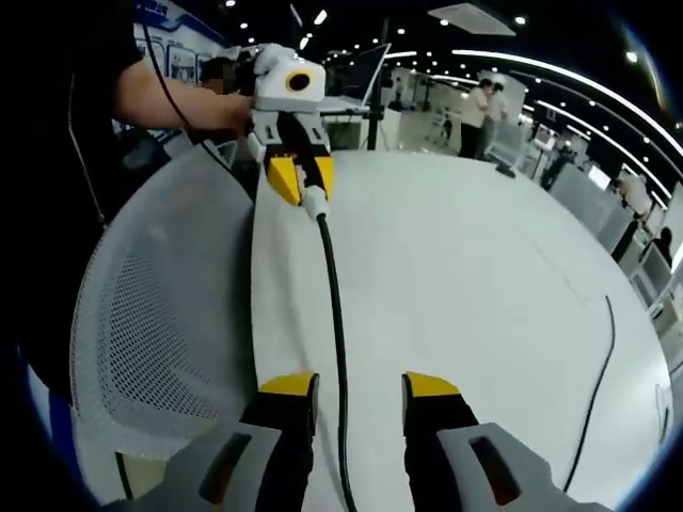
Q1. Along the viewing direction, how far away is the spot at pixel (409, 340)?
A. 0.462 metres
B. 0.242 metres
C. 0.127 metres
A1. B. 0.242 metres

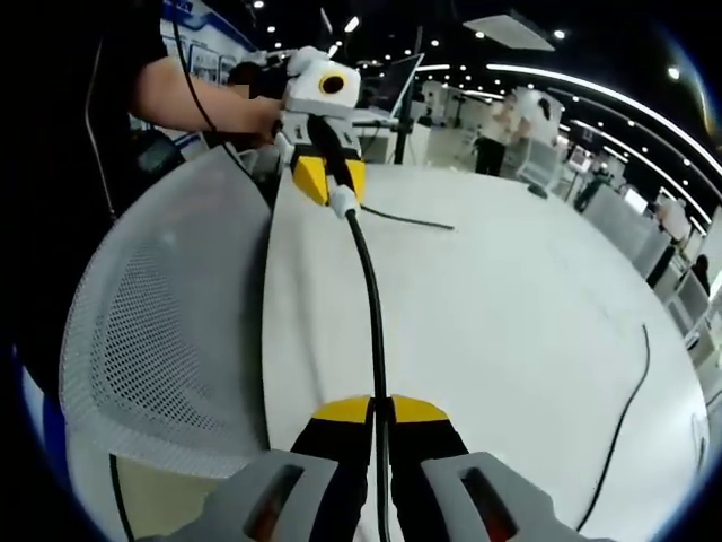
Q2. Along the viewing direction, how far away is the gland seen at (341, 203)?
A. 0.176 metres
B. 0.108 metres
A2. A. 0.176 metres

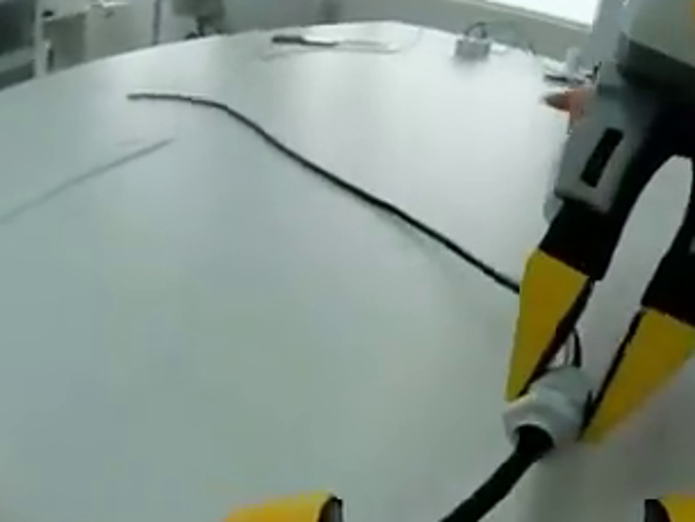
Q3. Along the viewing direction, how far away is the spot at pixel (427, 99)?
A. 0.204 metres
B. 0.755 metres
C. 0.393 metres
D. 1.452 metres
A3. B. 0.755 metres

